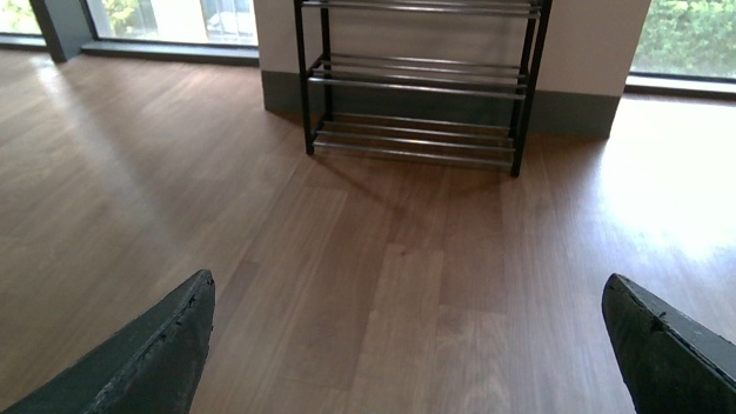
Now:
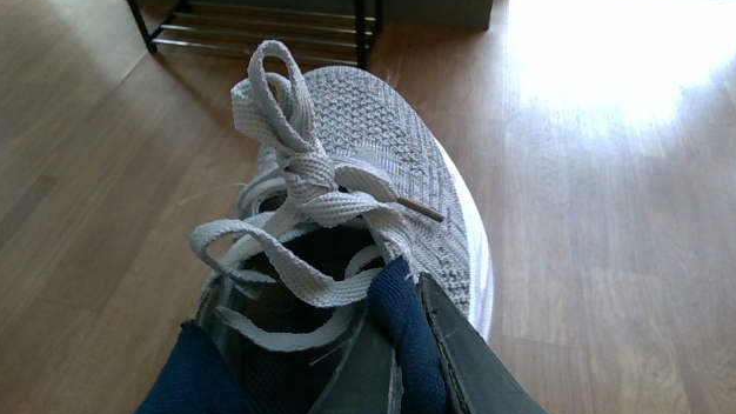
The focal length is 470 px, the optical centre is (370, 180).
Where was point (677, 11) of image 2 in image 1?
[678, 115]
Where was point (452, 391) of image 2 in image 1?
on the gripper
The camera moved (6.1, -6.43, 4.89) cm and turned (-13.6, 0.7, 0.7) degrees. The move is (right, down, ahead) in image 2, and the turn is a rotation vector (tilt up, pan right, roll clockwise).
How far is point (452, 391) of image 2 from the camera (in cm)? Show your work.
Same point in image 1: it moves with the camera, so can't triangulate
Depth: about 6.7 cm
